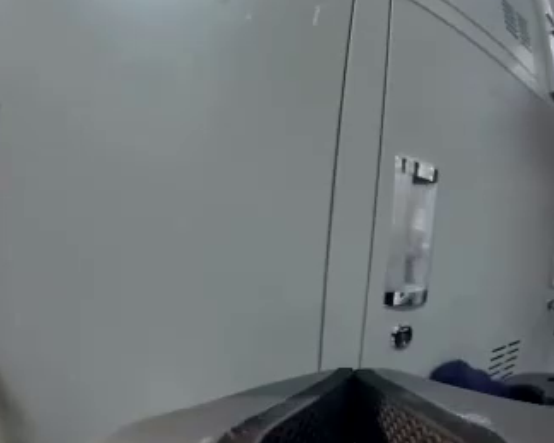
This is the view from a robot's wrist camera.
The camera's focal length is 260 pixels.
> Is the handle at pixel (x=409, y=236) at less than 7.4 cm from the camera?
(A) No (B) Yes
(A)
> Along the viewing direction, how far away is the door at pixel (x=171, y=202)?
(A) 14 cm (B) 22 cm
(A)
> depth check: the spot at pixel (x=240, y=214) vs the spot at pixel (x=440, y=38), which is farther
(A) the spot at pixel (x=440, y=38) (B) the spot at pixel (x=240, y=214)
(A)
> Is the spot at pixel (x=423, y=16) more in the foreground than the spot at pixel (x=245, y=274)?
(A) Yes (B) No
(B)
